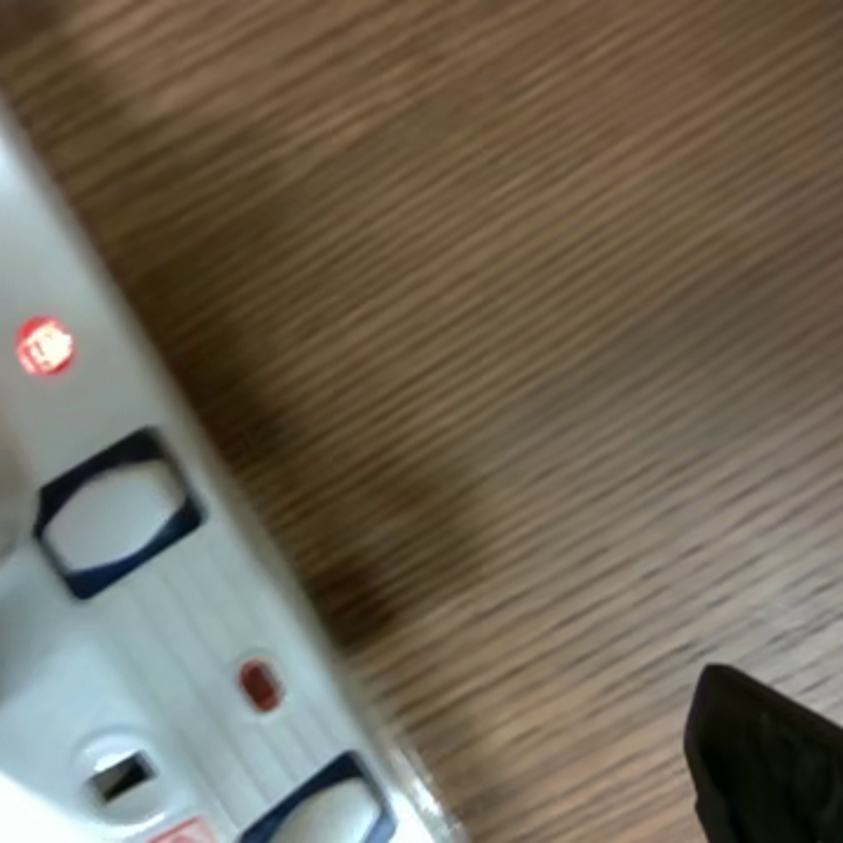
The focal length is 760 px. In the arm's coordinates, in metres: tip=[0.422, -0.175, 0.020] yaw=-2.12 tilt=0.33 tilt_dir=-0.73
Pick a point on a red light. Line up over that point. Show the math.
Red light: pixel (43, 347)
Going straight down, the gripper lands at: (319, 657)
Gap right in the image ~ -0.036 m
Gap up in the image ~ 0.044 m
Image right, in the arm's axes = (cos(yaw), sin(yaw)) = (cos(-2.12), sin(-2.12)) = (-0.522, -0.853)
Image up, in the arm's axes = (-sin(yaw), cos(yaw)) = (0.853, -0.522)
Move = gap right * image right + gap up * image up = -0.036 * (-0.522, -0.853) + 0.044 * (0.853, -0.522) = (0.056, 0.008) m
Target = tip + move = (0.422, -0.175) + (0.056, 0.008) = (0.478, -0.167) m
Length of the move = sqrt(0.056**2 + 0.008**2) = 0.057 m
Lined up before the move (within 0.02 m)? 0.057 >= 0.02, so no
